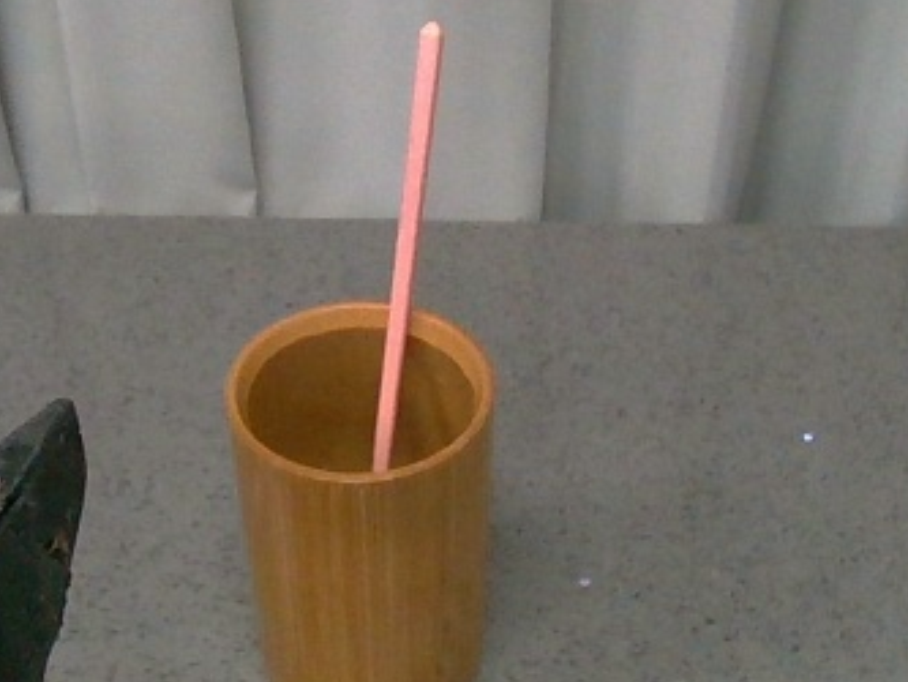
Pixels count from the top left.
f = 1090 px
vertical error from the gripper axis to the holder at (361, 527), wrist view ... 17 cm down.
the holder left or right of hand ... Left.
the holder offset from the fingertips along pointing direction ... 15 cm.
